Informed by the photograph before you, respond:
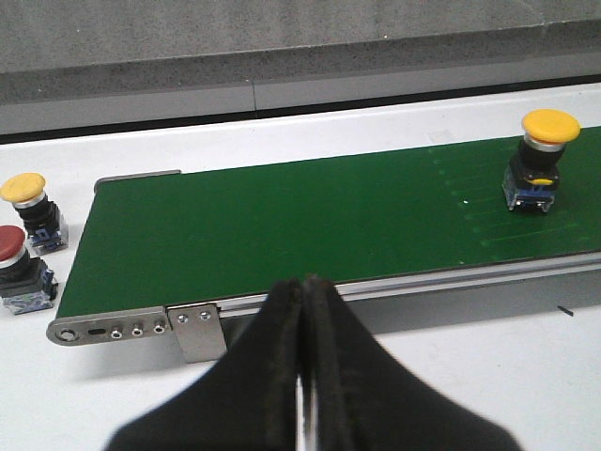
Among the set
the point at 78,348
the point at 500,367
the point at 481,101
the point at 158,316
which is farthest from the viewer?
the point at 481,101

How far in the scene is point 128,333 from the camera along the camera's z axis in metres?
0.318

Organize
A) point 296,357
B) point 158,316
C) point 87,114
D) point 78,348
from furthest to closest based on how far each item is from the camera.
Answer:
point 87,114 → point 78,348 → point 158,316 → point 296,357

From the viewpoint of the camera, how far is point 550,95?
0.640 meters

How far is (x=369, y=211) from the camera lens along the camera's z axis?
379 mm

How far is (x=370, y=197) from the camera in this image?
39.2cm

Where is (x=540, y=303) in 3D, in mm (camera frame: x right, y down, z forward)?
(199, 83, 387)

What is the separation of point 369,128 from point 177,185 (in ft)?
0.927

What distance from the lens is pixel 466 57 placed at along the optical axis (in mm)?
601

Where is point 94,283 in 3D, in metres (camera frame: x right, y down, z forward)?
(-0.149, 0.057, 0.334)

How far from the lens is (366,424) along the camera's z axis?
61 millimetres

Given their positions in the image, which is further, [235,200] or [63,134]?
[63,134]

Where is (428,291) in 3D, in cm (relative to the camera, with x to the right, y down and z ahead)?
(9.4, 6.4, 34.1)

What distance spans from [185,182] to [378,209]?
0.175m

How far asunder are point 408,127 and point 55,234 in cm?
42.4

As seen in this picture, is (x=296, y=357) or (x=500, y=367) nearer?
(x=296, y=357)

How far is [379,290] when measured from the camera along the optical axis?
333mm

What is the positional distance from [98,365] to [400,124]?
1.444 feet

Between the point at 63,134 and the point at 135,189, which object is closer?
the point at 135,189

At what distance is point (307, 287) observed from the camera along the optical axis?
11.2cm

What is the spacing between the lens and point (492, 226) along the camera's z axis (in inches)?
14.16

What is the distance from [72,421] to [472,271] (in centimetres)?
30.5

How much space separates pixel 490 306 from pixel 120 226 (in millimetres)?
313
